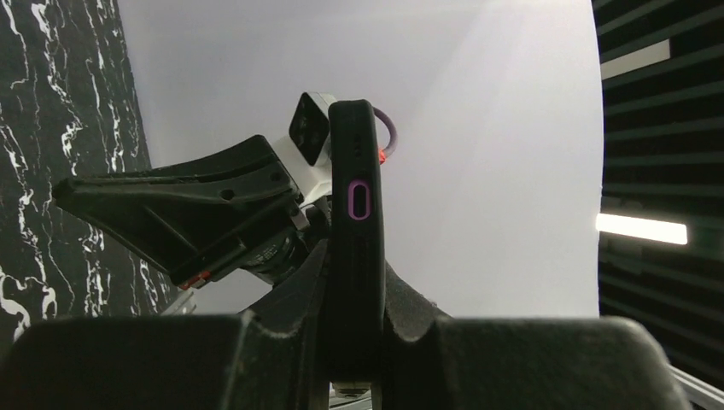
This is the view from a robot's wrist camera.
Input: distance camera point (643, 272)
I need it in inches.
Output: It's 87.4 in away.
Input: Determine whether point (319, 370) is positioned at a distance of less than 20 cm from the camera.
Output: Yes
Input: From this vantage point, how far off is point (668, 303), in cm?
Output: Looks like 210.8 cm.
